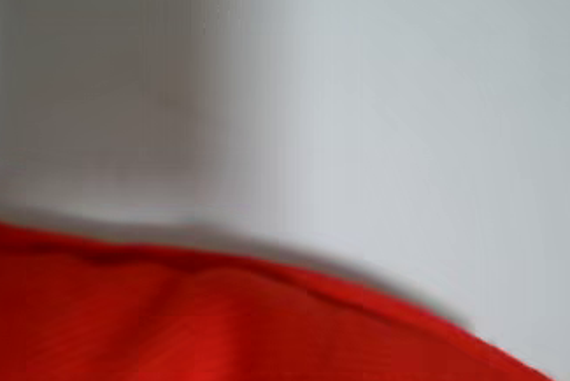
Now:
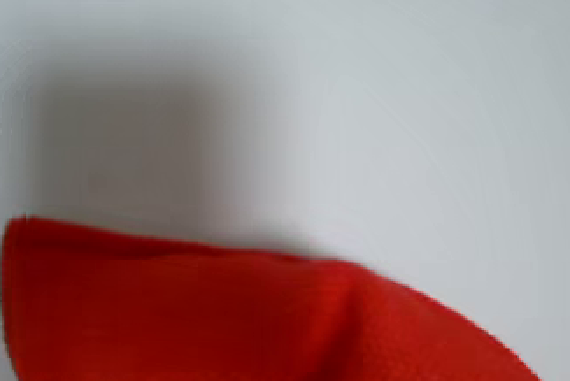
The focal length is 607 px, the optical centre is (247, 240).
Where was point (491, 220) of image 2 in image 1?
[528, 127]
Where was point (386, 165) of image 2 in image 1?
[429, 42]
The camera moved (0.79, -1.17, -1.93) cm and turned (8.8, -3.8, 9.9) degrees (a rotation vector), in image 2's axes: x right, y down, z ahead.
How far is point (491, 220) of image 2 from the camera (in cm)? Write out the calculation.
In image 1: (528, 127)
Lens distortion: small
With the camera's turn undone = (528, 127) rotated by (-8.8, 3.8, -9.9) degrees = (555, 169)
Disparity in x = 555 - 491 = 64 px
Pixels from centre = 555 - 247 = 308 px
Depth = (focal length * move right - pixels from centre * move ahead) / disparity = (607 * 0.79 - 308 * (-1.93)) / 64 = (479.53 - (-594.44)) / 64 = 1073.97 / 64 = 16.8 cm
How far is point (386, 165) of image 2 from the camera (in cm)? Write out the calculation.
In image 1: (429, 42)
Lens distortion: small
With the camera's turn undone = (429, 42) rotated by (-8.8, 3.8, -9.9) degrees = (437, 107)
Disparity in y = 107 - 165 = -58 px
Pixels from centre = 107 - 240 = -133 px
Depth = (focal length * move down - pixels from centre * move ahead) / disparity = (607 * (-1.17) - (-133) * (-1.93)) / (-58) = (-710.19 - 256.69) / (-58) = -966.88 / (-58) = 16.7 cm
